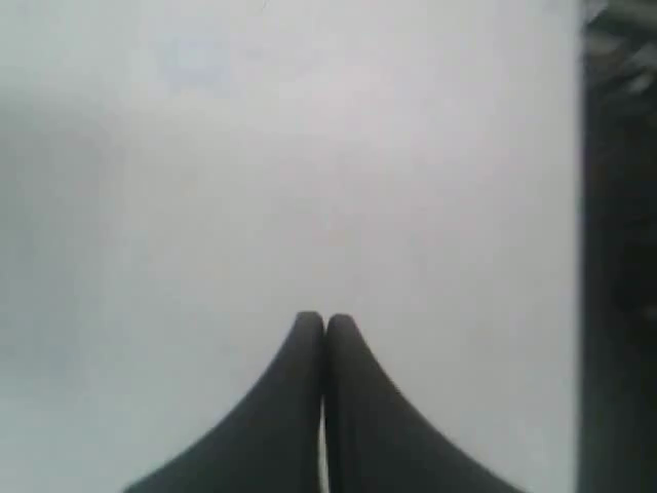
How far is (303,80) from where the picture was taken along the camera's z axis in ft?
1.24

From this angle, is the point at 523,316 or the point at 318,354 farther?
the point at 523,316

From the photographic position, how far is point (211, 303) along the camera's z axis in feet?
1.14

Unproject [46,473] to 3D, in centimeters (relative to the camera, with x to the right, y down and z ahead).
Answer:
(-17.7, 15.7, 32.1)

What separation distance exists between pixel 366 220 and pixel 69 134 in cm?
21.2

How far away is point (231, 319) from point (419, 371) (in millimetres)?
143

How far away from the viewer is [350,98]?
0.39 m

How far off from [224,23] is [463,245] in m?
0.24

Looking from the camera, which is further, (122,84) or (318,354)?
(122,84)

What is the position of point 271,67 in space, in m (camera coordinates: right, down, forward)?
(-0.041, -0.116, 0.374)

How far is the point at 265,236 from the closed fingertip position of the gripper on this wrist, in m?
0.24

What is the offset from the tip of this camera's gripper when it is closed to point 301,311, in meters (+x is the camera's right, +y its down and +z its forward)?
(-0.018, 0.030, 0.241)

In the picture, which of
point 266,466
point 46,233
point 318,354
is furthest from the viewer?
point 46,233

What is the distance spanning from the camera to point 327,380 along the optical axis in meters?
0.11

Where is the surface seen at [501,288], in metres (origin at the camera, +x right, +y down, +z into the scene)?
(0.135, 0.049, 0.395)

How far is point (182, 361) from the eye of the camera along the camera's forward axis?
34.1 centimetres

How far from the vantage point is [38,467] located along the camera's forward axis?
320 millimetres

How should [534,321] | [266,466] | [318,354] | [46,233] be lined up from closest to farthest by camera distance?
[266,466], [318,354], [46,233], [534,321]

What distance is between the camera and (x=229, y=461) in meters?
0.06

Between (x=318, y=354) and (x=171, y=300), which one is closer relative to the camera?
(x=318, y=354)

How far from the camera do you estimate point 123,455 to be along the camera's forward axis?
0.33m

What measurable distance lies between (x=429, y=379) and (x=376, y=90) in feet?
0.73

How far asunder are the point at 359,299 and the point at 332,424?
267mm

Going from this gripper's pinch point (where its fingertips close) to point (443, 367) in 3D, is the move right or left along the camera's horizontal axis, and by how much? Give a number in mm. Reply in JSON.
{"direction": "right", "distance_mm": 87}

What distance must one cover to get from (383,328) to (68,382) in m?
0.21

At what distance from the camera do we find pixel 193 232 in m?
0.35

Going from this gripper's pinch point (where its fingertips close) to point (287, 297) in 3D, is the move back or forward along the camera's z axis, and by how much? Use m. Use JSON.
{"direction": "forward", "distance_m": 0.239}
